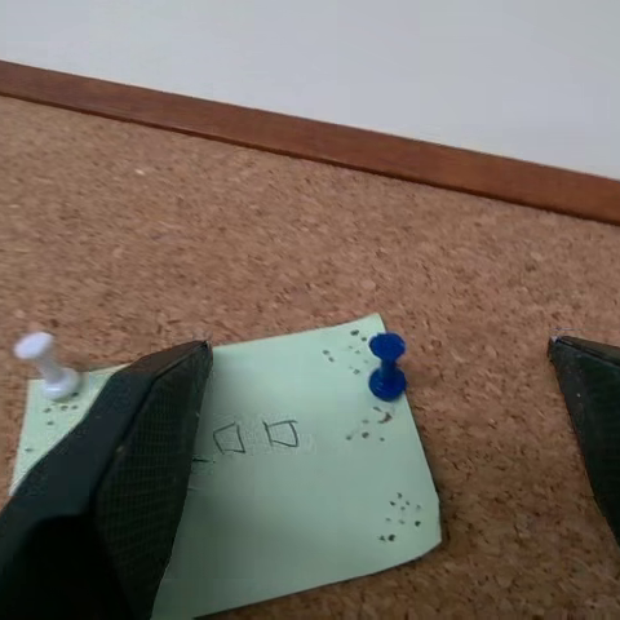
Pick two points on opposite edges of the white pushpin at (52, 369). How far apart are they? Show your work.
Physical size ≈ 1.5 cm
Endpoints: (26, 334), (72, 397)
Apparent size = √((72 − 26)² + (397 − 334)²) = 78 px
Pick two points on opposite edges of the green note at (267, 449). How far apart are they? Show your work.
Physical size ≈ 5.0 cm
Endpoints: (240, 343), (303, 591)
Apparent size = √((303 − 240)² + (591 − 343)²) = 256 px
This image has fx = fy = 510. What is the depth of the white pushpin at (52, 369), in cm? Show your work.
Distance = focal length × physical size / apparent size = 510 × 1.5 / 78 = 9.8 cm
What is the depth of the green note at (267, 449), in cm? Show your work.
Distance = focal length × physical size / apparent size = 510 × 5.0 / 256 = 10.0 cm
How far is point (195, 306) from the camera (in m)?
0.12
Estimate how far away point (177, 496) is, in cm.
8.5
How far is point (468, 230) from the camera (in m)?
0.13
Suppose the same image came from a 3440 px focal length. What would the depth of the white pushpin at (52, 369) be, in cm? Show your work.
Distance = focal length × physical size / apparent size = 3440 × 1.5 / 78 = 66.2 cm
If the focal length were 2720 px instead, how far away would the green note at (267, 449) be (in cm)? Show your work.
Distance = focal length × physical size / apparent size = 2720 × 5.0 / 256 = 53.1 cm
